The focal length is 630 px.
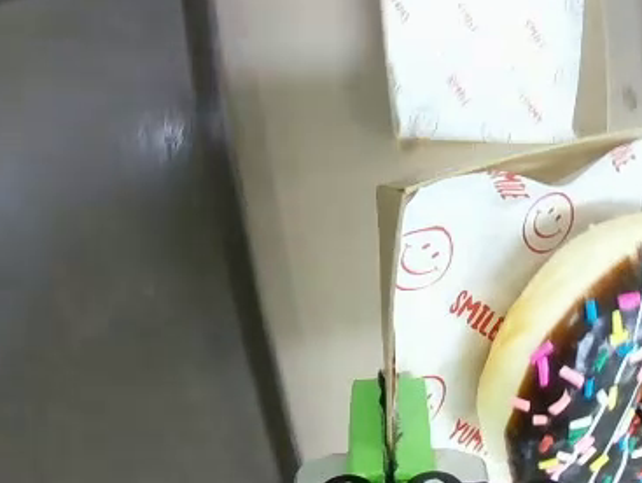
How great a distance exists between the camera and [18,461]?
374 mm

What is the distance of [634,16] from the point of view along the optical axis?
14.53 inches

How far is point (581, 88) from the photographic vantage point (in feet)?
1.161

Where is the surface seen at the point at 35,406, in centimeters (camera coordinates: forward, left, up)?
(36.7, 18.3, -10.4)

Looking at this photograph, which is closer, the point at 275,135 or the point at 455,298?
the point at 455,298

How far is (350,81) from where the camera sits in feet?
1.158

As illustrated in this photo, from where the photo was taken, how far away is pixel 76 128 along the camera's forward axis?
1.095 feet

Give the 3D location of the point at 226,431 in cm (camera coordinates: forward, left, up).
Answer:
(38.9, 6.2, -12.0)

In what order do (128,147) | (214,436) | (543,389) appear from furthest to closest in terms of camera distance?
(214,436) → (128,147) → (543,389)

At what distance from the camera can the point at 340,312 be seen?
385 millimetres

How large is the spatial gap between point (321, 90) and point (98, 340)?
0.197m

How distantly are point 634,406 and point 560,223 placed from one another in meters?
0.057

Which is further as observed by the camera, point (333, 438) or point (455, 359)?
point (333, 438)

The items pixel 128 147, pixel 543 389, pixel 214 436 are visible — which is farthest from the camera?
pixel 214 436

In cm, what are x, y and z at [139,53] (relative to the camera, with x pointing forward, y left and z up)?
(32.9, 10.2, 10.1)

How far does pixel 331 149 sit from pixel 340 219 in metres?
0.041

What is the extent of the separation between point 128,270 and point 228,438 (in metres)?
0.124

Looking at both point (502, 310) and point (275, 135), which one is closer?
point (502, 310)

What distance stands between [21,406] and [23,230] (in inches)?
4.50

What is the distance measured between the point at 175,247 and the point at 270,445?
0.465 ft

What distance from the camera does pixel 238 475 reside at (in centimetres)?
39.9

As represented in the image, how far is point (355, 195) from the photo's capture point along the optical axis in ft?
1.208

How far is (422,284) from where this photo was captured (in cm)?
15.2
